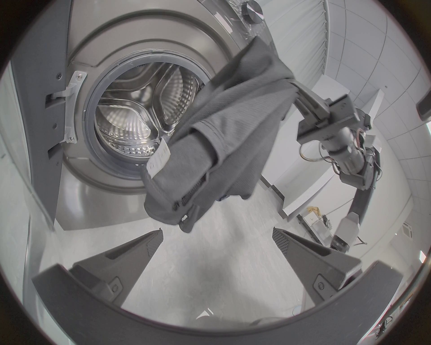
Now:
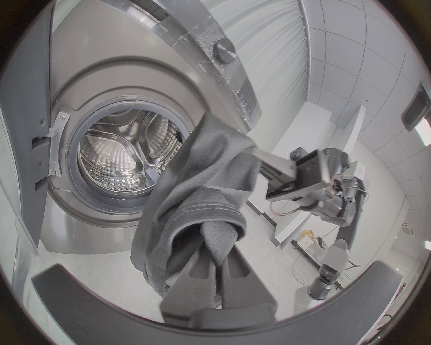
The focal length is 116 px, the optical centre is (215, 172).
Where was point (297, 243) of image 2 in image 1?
[303, 218]
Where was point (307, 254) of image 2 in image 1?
[311, 230]
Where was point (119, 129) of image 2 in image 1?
[132, 95]
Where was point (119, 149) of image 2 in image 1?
[132, 118]
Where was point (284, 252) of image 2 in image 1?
[290, 225]
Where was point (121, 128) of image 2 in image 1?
[134, 94]
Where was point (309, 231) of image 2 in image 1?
[315, 207]
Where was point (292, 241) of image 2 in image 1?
[298, 216]
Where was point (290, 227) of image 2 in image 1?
[299, 201]
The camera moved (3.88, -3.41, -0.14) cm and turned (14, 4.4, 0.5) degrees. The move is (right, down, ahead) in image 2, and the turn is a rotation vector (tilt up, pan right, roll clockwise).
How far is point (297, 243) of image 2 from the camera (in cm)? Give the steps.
Match in image 1: (303, 218)
Lens distortion: too large to triangulate
Estimated depth ≈ 180.3 cm
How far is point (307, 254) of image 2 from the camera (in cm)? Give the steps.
Match in image 1: (311, 230)
Lens distortion: too large to triangulate
Estimated depth ≈ 164.6 cm
